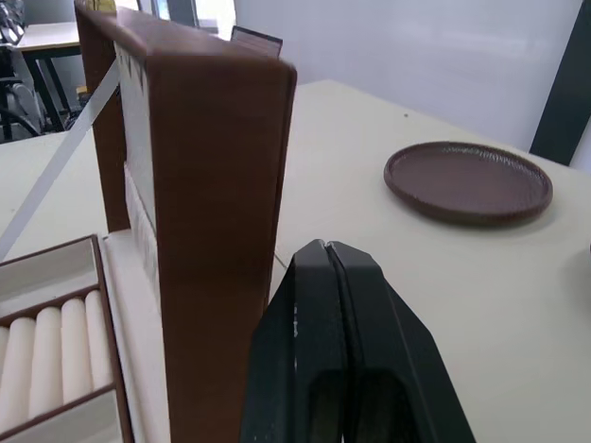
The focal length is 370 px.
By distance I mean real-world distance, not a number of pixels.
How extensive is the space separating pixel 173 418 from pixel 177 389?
12 mm

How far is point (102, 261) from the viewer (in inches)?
10.21

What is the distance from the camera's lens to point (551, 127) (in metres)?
0.566

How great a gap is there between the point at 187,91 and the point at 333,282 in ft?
0.150

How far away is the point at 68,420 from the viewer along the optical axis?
17.4 cm

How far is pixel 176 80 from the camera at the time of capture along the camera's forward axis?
0.212ft

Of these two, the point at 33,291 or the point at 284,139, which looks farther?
the point at 33,291

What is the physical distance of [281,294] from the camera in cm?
8.0

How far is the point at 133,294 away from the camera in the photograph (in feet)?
0.765

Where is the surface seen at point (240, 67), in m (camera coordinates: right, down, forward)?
(-0.010, -0.028, 0.067)

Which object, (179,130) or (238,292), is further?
(238,292)

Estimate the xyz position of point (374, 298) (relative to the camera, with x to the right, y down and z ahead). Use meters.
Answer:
(0.015, 0.014, 0.070)

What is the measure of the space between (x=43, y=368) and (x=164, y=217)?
0.585 feet

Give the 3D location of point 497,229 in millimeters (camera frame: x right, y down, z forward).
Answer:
(192, 7, 349)

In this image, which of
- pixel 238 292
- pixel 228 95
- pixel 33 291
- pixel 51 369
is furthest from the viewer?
pixel 33 291

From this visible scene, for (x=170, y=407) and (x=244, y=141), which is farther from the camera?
(x=170, y=407)

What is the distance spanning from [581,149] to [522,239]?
333mm

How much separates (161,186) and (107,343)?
0.170m

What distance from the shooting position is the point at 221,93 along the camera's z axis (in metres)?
0.068

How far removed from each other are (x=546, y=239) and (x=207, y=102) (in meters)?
0.362

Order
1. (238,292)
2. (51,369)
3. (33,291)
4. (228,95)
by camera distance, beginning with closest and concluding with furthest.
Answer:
(228,95)
(238,292)
(51,369)
(33,291)

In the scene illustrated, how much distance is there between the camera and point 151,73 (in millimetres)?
63

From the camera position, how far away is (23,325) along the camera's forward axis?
21.7cm
